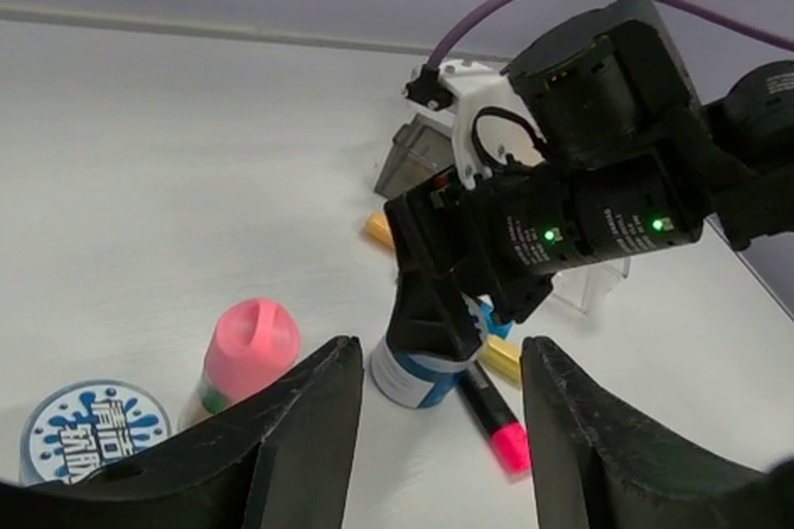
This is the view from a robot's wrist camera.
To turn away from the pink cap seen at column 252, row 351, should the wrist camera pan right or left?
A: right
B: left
A: right
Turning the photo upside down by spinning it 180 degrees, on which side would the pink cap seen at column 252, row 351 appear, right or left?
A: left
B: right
B: right
